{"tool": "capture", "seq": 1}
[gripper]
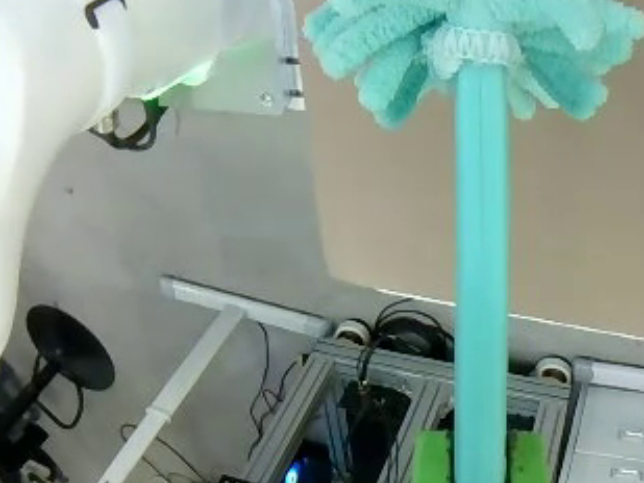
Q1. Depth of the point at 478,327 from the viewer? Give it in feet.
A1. 0.4 ft.

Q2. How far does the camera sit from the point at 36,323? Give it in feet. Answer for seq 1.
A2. 7.2 ft.

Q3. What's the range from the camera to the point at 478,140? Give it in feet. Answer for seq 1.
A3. 0.4 ft.

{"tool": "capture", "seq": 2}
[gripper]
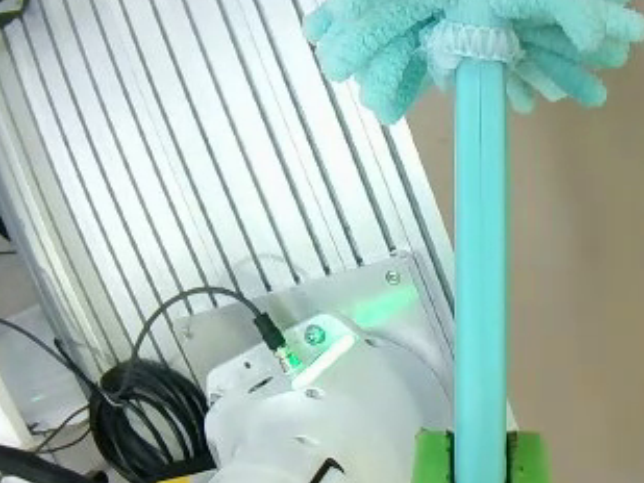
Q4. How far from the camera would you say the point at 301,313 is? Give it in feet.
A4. 2.0 ft.

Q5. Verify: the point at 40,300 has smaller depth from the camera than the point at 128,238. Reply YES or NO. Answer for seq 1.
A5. NO.

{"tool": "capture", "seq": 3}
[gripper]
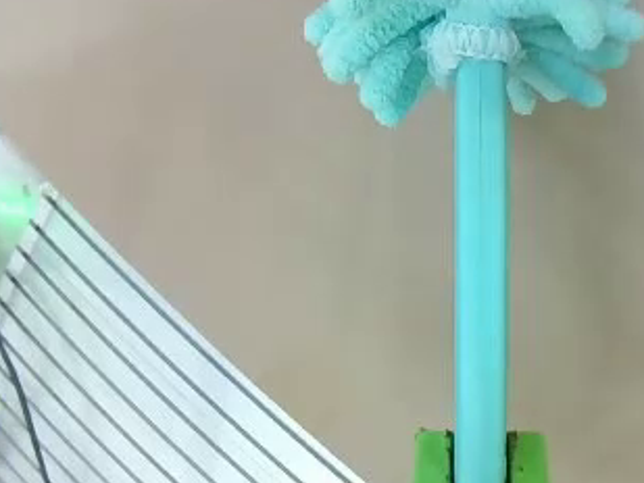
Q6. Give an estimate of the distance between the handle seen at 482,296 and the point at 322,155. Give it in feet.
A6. 0.8 ft.

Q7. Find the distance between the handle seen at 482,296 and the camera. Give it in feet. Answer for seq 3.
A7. 0.4 ft.

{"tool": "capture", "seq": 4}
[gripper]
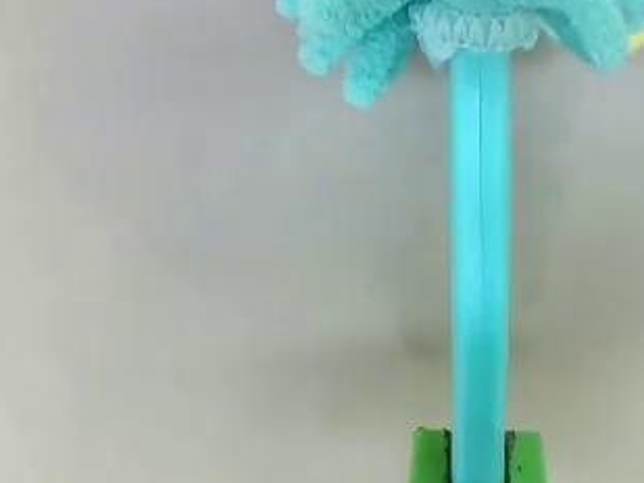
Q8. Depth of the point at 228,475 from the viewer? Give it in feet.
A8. 0.8 ft.

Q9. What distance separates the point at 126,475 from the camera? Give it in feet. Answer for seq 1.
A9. 4.6 ft.

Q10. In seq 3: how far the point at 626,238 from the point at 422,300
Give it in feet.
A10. 0.3 ft.

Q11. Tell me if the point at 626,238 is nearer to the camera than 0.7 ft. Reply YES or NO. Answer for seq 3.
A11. NO.

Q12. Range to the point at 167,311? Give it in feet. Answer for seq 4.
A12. 0.8 ft.

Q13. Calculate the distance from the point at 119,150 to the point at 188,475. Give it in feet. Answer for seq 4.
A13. 0.4 ft.

